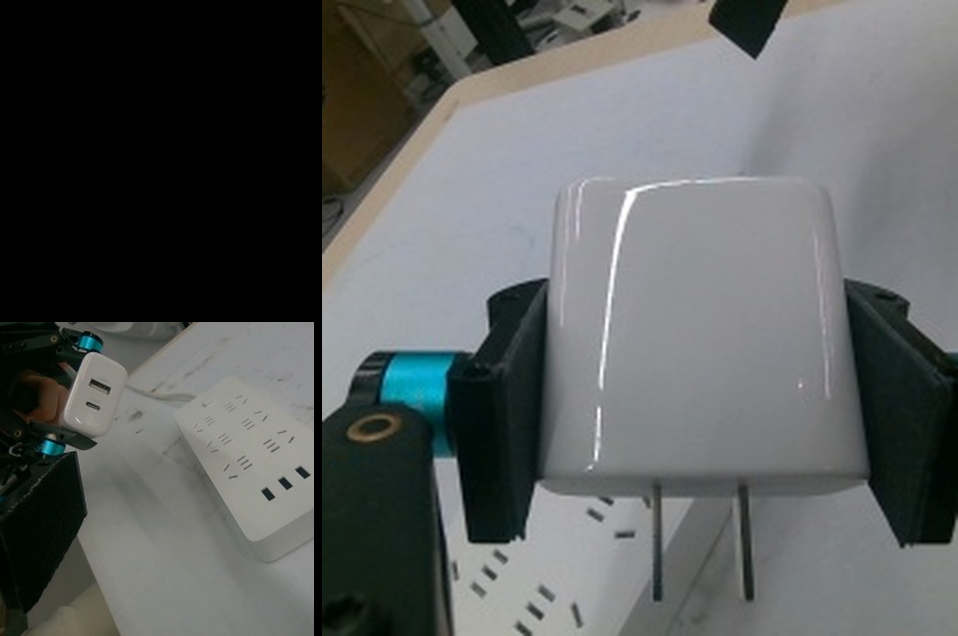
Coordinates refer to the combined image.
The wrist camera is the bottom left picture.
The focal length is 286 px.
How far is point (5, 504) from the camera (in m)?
0.065
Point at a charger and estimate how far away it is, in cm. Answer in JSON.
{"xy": [93, 394], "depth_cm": 16.8}
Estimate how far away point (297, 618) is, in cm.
16.8
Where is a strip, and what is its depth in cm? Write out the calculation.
Location: (256, 460)
Endpoints: (217, 489), (313, 432)
Size in the image = √((313 - 217)² + (489 - 432)²) = 112 px
True size ≈ 8.5 cm
Depth = focal length · true size / size in the image = 286 · 8.5 / 112 = 21.7 cm
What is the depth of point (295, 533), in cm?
18.4
